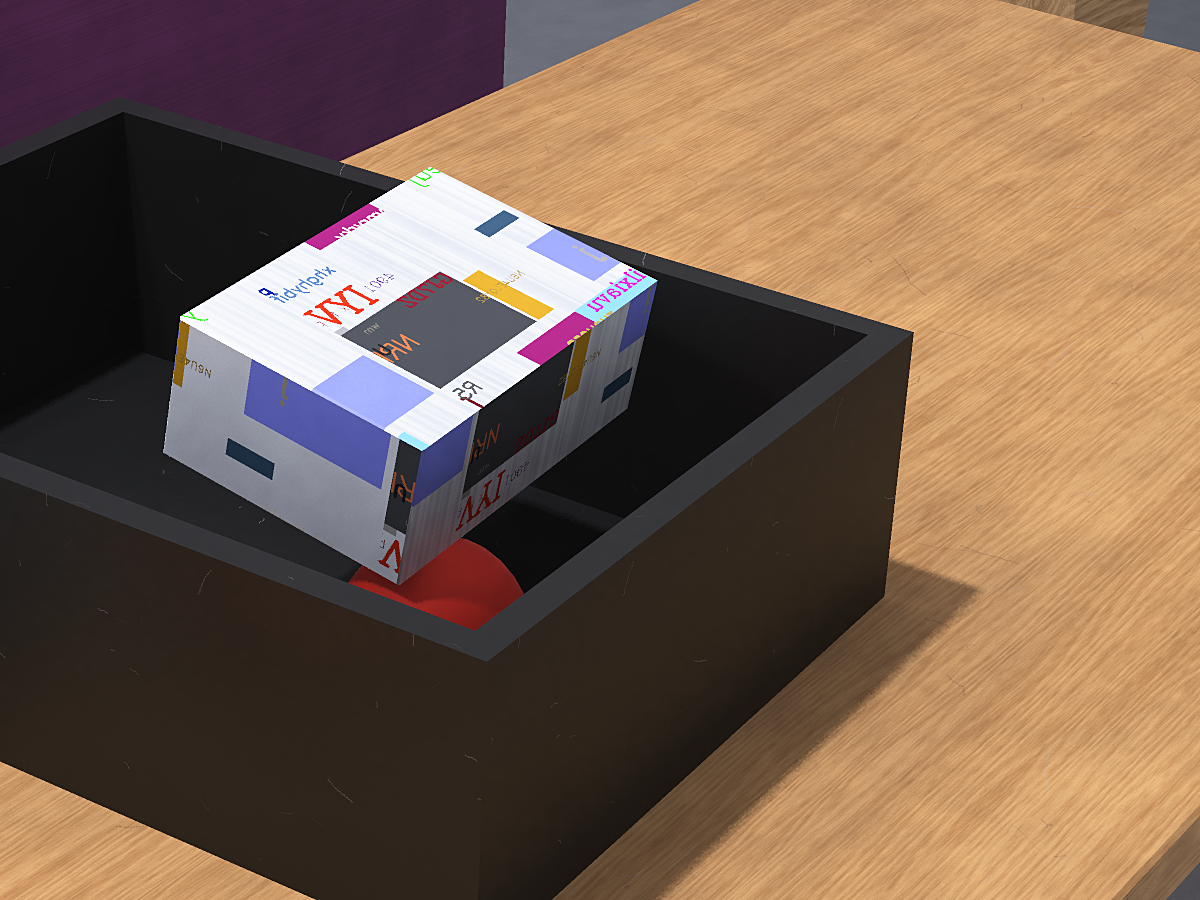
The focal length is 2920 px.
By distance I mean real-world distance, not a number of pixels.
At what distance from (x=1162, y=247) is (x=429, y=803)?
713mm

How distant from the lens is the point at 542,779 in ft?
3.175

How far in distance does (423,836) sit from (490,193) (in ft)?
2.125

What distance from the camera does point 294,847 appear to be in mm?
990

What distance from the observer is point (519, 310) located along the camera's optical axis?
1.085 m

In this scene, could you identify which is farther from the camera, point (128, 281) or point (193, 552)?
point (128, 281)

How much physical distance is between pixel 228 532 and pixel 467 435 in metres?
0.212

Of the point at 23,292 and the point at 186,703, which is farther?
the point at 23,292

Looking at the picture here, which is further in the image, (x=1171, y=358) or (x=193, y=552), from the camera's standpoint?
(x=1171, y=358)

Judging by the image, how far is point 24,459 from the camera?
125.4 cm

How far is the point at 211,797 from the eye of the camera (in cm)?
100.3

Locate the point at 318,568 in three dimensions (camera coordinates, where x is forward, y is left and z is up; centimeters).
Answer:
(118.5, 11.4, -4.8)

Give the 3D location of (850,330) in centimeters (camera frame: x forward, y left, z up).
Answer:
(113.8, -9.8, 4.7)

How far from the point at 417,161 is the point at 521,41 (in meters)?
2.001

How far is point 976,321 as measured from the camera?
56.50 inches

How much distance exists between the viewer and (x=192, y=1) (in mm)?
1826

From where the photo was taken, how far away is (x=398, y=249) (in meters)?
1.103
